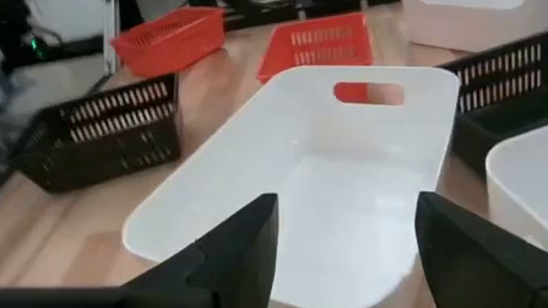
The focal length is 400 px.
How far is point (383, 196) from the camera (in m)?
0.29
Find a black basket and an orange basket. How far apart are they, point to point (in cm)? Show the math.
Black basket: at (101, 138), depth: about 36.1 cm
Orange basket: at (166, 43), depth: about 54.7 cm
Difference in the image plane: about 13.2 cm
Depth difference = 54.7 - 36.1 = 18.6 cm
Total distance = sqrt(difference in the image plane^2 + depth difference^2) = sqrt(13.2^2 + 18.6^2) = 22.8 cm
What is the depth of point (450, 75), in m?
0.27
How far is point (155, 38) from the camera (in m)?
0.60
